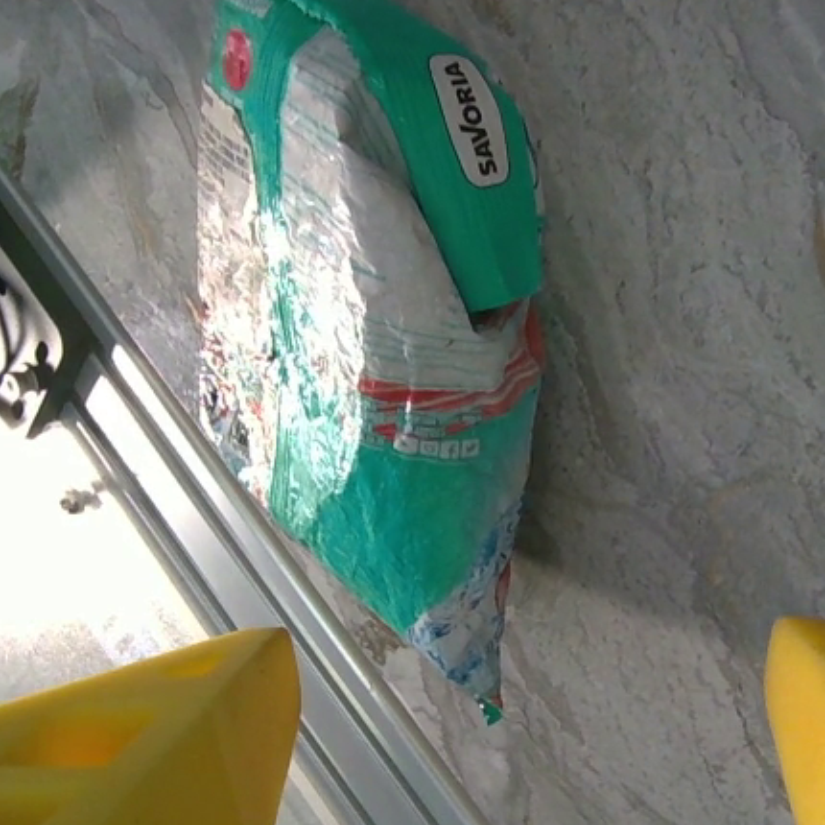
**Which way would a fan aimed from the teal packet at (369, 355) at the metal rail at (158, 490) push the air, left or right as seen by the camera?**
left

**If they were matching objects, which would take up more pixels in this wrist-camera shot, the teal packet at (369, 355) or the metal rail at (158, 490)?**
the teal packet

**To push the metal rail at (158, 490) off the nearer of the photo's left and right edges, which side of it do I poke, right or left?**
right

